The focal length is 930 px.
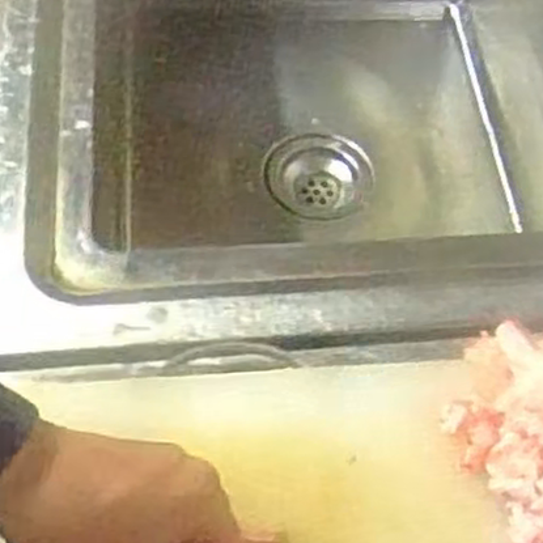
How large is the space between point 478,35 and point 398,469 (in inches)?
26.89

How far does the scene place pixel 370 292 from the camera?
587 mm

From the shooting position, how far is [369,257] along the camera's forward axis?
24.22 inches

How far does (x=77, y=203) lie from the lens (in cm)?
61.2

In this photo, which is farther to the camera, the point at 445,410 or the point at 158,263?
the point at 158,263

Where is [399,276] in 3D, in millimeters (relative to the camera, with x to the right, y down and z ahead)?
(84, 3, 606)

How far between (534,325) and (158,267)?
0.241 meters

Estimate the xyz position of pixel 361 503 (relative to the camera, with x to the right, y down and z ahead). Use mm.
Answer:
(48, 121, 492)

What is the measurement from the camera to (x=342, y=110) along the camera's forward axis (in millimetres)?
1011

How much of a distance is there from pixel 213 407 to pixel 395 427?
0.100 meters

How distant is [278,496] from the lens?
491mm

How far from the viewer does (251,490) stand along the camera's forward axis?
0.491 m

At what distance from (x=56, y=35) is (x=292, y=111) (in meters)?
0.363

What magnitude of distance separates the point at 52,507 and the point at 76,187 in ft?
0.952

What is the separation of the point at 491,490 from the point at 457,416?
43 mm

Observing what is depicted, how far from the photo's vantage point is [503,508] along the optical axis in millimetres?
489

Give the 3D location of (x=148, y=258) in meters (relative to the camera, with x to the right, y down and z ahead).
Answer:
(-0.078, -0.009, 0.597)

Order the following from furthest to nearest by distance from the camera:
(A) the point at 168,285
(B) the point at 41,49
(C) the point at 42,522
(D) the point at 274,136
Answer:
(D) the point at 274,136 > (B) the point at 41,49 > (A) the point at 168,285 > (C) the point at 42,522

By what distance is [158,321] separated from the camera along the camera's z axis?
1.877 ft

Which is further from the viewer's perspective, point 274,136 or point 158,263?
point 274,136

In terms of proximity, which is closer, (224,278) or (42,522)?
(42,522)

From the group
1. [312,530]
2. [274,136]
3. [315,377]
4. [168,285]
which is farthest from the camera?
[274,136]

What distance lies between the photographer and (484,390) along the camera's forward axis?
0.522m
